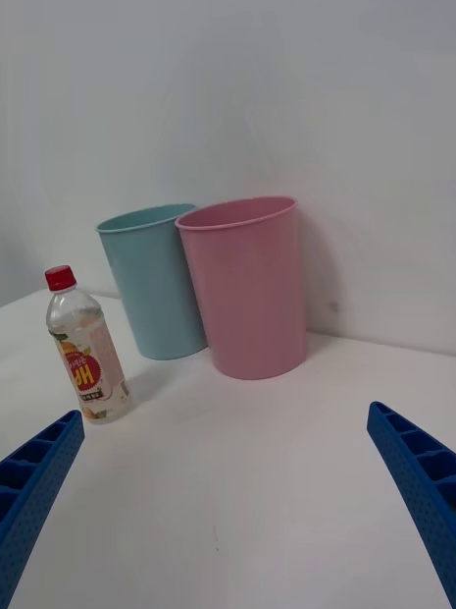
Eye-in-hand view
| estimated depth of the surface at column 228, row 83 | 21.2 in |
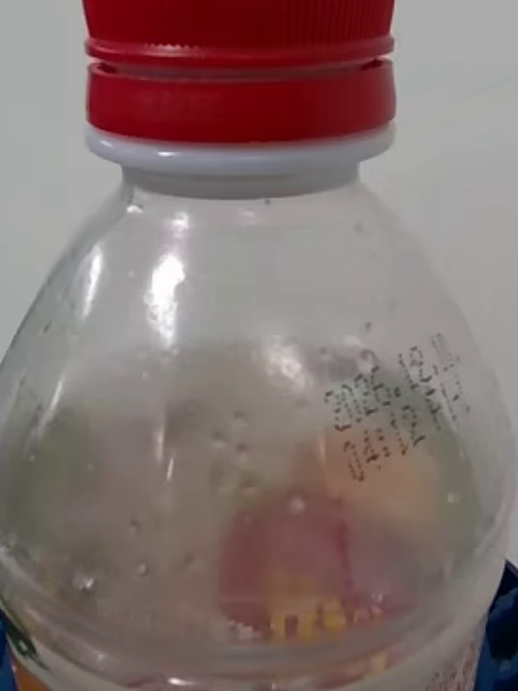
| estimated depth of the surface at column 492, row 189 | 8.8 in |
